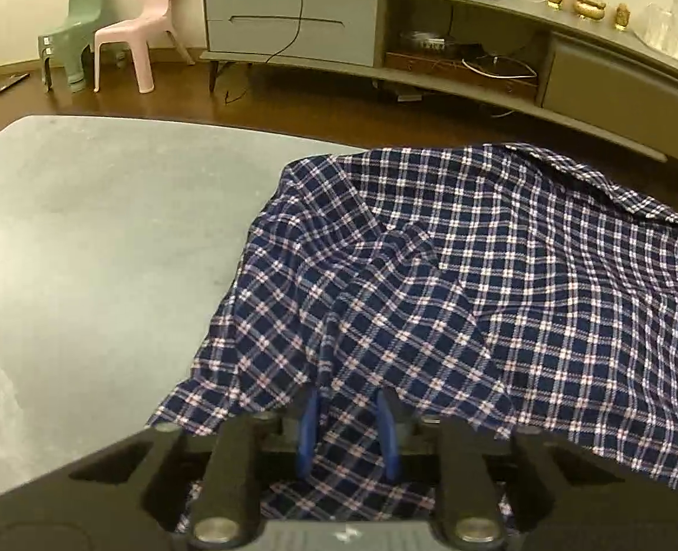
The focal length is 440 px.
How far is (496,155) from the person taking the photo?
0.224 metres

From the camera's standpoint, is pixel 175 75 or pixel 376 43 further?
pixel 175 75

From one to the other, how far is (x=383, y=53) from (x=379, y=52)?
0.022 meters

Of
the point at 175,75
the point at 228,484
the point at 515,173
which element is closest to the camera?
the point at 228,484

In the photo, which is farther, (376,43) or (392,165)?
(376,43)

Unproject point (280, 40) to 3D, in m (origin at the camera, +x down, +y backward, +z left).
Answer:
(-0.747, -1.246, 0.188)

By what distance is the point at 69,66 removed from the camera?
1.597 m

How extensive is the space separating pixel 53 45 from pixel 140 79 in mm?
589

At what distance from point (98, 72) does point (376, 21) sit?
1258mm

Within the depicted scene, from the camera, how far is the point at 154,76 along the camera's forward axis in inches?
66.93

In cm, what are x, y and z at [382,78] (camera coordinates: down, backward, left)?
(-58.8, -120.8, -12.5)

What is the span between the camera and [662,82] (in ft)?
2.899

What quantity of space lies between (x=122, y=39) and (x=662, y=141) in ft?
6.397

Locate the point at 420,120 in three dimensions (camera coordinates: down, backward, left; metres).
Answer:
(-0.508, -1.355, -0.263)

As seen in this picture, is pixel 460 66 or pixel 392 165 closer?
pixel 392 165

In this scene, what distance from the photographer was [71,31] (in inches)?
58.76

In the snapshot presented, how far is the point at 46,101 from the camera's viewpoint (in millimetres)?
1654

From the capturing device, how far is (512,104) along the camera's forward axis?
112.3 centimetres

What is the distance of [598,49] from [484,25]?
392 millimetres

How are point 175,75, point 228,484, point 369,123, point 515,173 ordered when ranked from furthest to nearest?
point 175,75 → point 369,123 → point 515,173 → point 228,484

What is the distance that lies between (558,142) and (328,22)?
815 mm

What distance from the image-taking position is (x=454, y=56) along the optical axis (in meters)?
1.213

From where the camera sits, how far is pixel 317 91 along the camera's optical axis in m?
1.503
